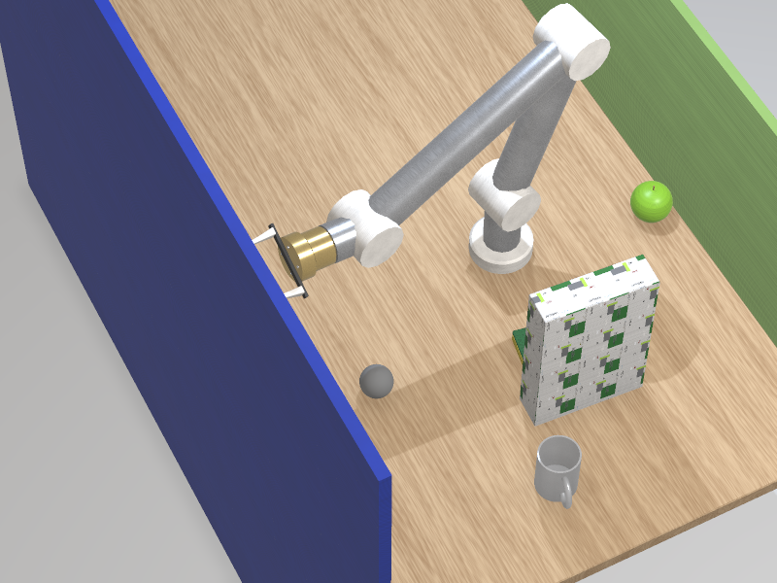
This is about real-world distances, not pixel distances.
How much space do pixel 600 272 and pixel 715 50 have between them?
67.7 centimetres

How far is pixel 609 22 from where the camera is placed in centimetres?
443.5

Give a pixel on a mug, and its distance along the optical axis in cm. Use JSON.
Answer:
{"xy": [557, 469], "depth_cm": 373.0}

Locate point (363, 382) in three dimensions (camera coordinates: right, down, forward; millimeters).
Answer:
(-40, 148, 3779)

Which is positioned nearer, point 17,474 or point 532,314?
point 532,314

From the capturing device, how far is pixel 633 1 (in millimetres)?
4296

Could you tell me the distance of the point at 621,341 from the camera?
367.9 centimetres

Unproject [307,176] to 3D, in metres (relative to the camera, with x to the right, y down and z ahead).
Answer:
(-0.143, -0.203, 4.081)

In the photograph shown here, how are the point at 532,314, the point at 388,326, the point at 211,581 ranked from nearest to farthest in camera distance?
the point at 532,314 → the point at 388,326 → the point at 211,581

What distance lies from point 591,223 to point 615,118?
0.616 m

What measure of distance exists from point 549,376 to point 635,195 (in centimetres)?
46.9

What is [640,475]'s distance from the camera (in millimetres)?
3729

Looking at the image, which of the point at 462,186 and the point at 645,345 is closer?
the point at 645,345

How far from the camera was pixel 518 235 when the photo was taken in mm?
3928

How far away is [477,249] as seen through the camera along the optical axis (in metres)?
3.947

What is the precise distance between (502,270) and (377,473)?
947 millimetres

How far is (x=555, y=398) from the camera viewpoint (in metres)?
3.737

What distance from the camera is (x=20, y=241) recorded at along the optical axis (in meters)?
4.807
